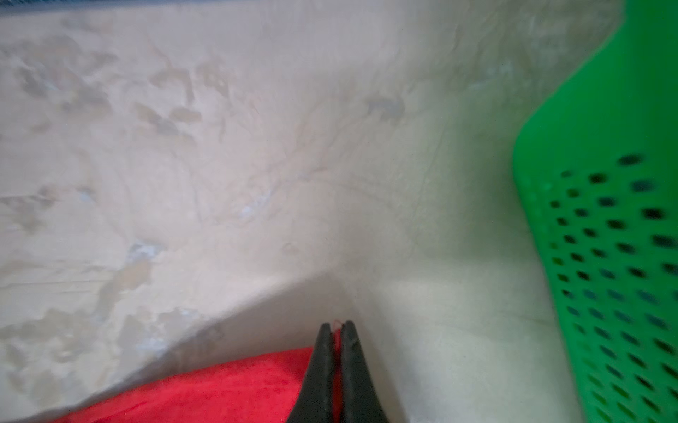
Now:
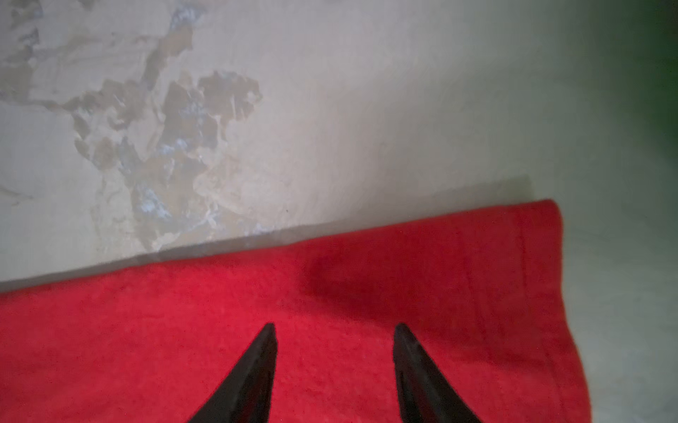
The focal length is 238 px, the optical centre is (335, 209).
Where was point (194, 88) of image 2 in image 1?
[153, 323]
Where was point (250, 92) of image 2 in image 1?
[212, 330]
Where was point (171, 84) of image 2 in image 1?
[127, 318]
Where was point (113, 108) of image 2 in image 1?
[58, 339]
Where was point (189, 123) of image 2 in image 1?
[147, 358]
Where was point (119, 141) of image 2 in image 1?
[63, 374]
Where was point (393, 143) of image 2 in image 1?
hidden
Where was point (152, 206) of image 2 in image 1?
out of view
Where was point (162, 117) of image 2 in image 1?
[117, 351]
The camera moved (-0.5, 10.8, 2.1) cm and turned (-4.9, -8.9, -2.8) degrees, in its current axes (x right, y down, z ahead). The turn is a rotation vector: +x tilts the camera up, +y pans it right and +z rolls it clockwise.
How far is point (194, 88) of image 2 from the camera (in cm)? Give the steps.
In image 1: (153, 323)
Lens distortion: small, but non-square pixels can throw off triangulation
Depth ≈ 13.4 cm
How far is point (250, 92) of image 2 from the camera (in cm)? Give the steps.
In image 1: (212, 330)
Lens distortion: small, but non-square pixels can throw off triangulation
Depth ≈ 12.8 cm
